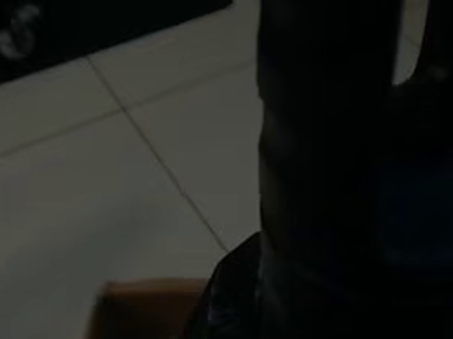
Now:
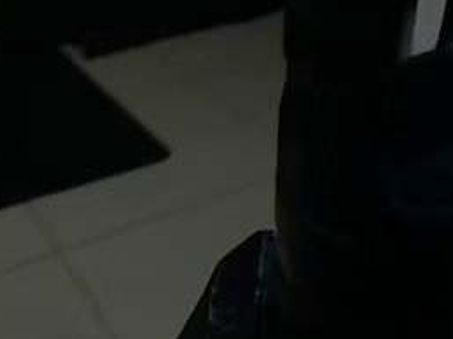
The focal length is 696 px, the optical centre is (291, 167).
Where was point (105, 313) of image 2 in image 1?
[179, 172]
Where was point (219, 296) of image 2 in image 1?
on the gripper
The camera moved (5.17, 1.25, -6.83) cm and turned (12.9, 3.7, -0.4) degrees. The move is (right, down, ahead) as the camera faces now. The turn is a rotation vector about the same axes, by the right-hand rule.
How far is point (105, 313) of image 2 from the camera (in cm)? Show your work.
Match in image 1: (179, 172)
Lens distortion: small
Without the rotation = (179, 172) rotated by (-12.9, -3.7, 0.4) degrees = (128, 332)
Shift in x = 128 - 105 = 23 px
Pixels from centre = 128 - 291 = -163 px
Depth = (focal length * move right - pixels from centre * move ahead) / shift = (696 * 5.17 - (-163) * (-6.83)) / 23 = (3598.32 - 1113.29) / 23 = 2485.03 / 23 = 108.0 cm
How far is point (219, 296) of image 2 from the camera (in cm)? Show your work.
Match in image 1: it moves with the camera, so can't triangulate
Depth by eye: about 8.0 cm
